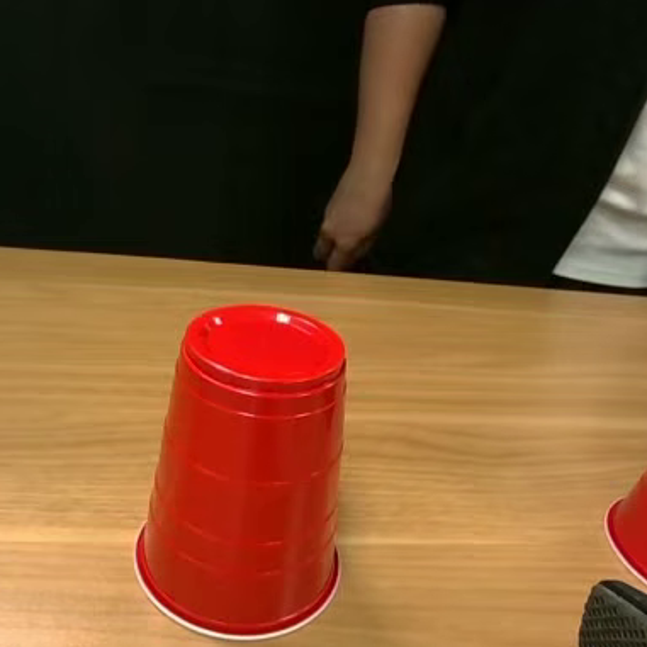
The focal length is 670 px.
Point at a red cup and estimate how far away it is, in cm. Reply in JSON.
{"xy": [235, 551], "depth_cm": 25.6}
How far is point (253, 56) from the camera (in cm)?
65.4
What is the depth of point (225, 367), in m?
0.23
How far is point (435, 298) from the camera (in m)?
0.60
